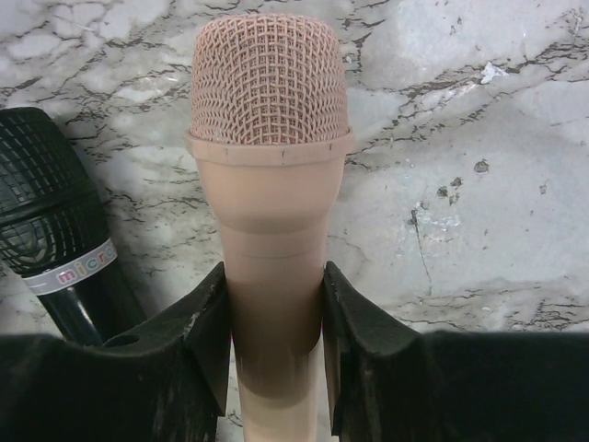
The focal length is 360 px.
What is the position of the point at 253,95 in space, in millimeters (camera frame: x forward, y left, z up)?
(90, 11, 32)

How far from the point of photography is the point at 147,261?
181mm

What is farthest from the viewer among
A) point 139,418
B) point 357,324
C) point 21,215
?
point 21,215

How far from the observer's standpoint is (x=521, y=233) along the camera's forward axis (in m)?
0.162

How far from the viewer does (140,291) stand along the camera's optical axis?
0.612 ft

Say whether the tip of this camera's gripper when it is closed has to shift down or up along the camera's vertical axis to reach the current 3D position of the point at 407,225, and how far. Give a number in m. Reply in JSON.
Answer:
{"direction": "up", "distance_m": 0.019}

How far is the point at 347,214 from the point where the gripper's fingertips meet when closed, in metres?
0.041

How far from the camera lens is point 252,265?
108 mm

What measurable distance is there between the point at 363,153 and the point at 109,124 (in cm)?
11.5

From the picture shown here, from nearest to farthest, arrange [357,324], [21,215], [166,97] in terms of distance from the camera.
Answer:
1. [357,324]
2. [21,215]
3. [166,97]

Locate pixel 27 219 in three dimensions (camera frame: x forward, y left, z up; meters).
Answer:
(0.135, 0.102, 0.002)

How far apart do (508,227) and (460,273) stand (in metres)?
0.029

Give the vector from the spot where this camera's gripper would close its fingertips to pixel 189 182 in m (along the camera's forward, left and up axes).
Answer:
(0.018, 0.044, 0.038)

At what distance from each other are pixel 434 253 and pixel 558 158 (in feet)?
0.211

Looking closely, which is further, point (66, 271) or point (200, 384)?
point (66, 271)

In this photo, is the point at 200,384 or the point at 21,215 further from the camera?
the point at 21,215

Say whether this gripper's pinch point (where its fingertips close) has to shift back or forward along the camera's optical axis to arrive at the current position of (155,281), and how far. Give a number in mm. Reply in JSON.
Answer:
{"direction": "forward", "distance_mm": 35}

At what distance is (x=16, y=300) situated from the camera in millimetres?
195

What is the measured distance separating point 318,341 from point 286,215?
0.057 m

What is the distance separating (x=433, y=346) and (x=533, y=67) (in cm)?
15.5

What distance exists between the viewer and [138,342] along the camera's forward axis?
7.2cm

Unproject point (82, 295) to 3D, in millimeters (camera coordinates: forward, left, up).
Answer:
(149, 90, -30)

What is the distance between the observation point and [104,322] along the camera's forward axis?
156 mm

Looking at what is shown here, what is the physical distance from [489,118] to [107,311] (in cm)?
18.3

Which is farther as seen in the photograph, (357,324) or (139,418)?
(357,324)

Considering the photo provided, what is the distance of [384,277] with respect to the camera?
0.173 metres

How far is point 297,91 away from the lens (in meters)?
0.092
